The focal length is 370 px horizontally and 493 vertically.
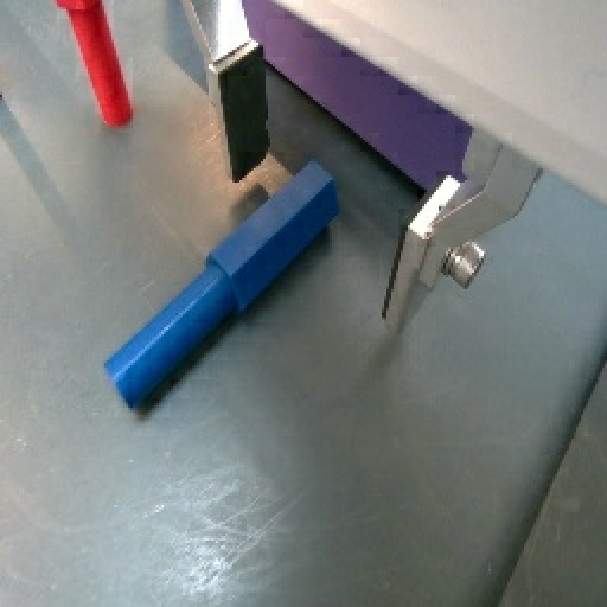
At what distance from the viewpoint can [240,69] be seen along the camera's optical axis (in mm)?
144

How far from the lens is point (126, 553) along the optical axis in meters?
0.110

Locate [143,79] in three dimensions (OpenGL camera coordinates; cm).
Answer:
(-8.6, 9.4, -20.6)

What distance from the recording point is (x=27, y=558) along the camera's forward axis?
10.8cm

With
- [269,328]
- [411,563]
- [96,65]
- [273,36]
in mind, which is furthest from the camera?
[273,36]

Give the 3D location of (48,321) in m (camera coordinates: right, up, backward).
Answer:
(-0.095, -0.005, -0.141)

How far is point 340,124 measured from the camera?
19.8 centimetres

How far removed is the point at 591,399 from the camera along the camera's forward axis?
0.128 meters

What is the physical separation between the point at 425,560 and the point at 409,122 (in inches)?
5.09

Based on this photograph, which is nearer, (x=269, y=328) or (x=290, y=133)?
(x=269, y=328)

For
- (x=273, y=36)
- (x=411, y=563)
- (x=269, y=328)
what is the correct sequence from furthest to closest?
(x=273, y=36) → (x=269, y=328) → (x=411, y=563)

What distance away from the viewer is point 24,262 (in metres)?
0.151

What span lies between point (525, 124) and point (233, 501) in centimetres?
10.7

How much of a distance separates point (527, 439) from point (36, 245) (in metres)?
0.202

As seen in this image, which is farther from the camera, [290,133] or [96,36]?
[290,133]

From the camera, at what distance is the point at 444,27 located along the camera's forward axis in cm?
6.6

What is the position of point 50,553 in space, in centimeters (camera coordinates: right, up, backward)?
(-7.3, -5.6, -10.9)

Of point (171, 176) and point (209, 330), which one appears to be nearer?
point (209, 330)

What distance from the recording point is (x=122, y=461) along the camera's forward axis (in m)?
0.121

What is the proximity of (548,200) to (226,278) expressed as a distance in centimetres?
16.2

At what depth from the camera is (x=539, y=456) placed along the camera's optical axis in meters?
0.129

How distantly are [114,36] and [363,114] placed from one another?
159 millimetres
